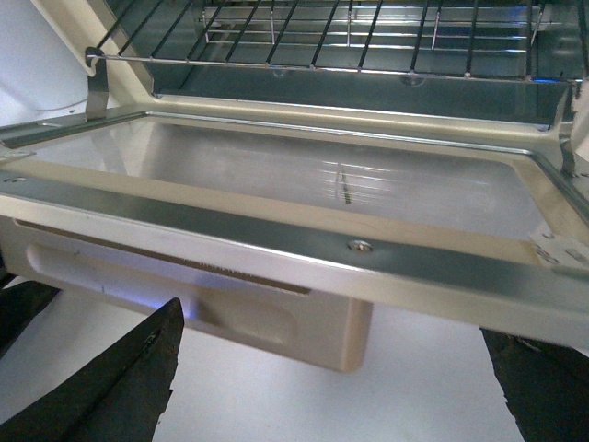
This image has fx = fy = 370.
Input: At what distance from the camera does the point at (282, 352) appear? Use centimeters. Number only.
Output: 10.9
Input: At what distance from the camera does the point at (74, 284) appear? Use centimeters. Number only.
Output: 13.0
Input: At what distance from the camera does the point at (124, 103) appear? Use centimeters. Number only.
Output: 27.1
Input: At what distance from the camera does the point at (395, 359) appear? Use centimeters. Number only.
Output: 20.0
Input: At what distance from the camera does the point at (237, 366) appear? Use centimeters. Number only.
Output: 21.3
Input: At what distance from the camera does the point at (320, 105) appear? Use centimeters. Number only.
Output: 23.4
